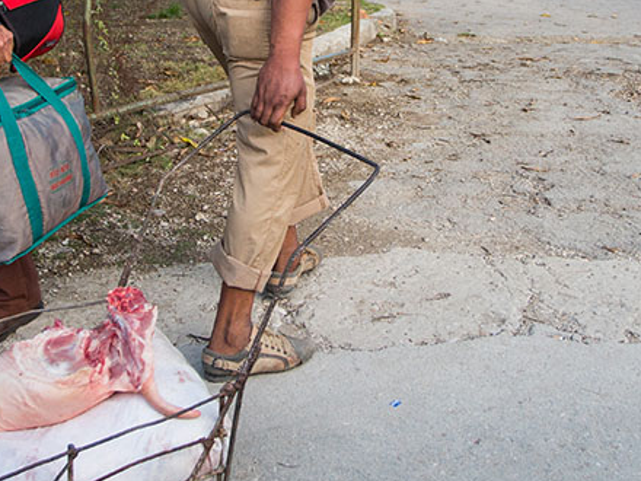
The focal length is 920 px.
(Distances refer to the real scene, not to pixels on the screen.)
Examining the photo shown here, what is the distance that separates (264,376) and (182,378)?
712 mm

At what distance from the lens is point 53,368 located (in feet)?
6.79

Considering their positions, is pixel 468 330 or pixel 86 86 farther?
pixel 86 86

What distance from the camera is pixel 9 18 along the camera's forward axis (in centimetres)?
267

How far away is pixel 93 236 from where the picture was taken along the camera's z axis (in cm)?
391

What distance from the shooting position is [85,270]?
3654 millimetres

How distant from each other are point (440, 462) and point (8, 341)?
142 centimetres

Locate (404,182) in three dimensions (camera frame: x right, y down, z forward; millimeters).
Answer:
(411, -298, 4719)

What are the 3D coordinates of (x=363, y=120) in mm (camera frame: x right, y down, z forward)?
(265, -770, 5891)

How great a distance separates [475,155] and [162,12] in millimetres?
2032

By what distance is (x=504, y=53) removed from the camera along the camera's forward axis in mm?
8741

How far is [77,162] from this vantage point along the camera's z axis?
271 centimetres

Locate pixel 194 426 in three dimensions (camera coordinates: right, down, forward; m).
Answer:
(-0.29, 0.41, 2.13)

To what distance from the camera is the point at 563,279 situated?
3671 millimetres

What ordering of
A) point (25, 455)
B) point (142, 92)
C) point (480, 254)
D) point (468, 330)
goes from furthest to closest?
point (142, 92) > point (480, 254) > point (468, 330) > point (25, 455)

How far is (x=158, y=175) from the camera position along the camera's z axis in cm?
459

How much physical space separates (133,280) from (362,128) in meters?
2.49

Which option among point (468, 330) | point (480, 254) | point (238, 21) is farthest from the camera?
point (480, 254)

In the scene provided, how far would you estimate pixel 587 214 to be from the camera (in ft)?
14.2

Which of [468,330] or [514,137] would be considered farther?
[514,137]

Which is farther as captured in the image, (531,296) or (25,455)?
(531,296)

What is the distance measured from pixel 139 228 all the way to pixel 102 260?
0.98 feet

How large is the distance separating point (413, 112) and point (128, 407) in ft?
14.3
